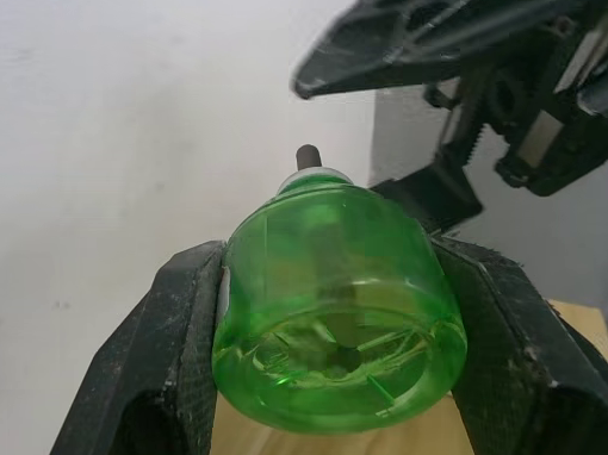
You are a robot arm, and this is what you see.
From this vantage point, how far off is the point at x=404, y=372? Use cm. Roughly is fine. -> 8 cm
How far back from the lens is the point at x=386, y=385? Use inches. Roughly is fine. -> 3 in
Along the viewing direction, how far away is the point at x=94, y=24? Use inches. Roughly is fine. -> 10 in
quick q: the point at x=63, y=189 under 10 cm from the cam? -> no
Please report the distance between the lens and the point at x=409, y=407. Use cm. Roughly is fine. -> 8 cm
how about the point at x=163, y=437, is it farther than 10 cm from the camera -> no
